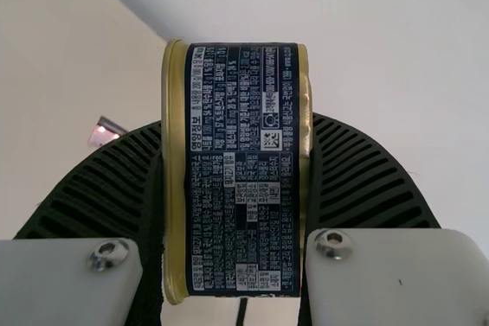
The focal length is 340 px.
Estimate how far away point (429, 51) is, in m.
0.614
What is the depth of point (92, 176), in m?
0.093
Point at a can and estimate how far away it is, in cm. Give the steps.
Position in the image: (235, 141)
Edges: (237, 43), (237, 296)
Size in the image = 296 - 43 = 253 px
Actual size: about 7.9 cm
Distance from the camera = focal length * actual size / size in the image = 340 * 7.9 / 253 = 10.6 cm
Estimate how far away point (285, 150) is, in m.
0.103
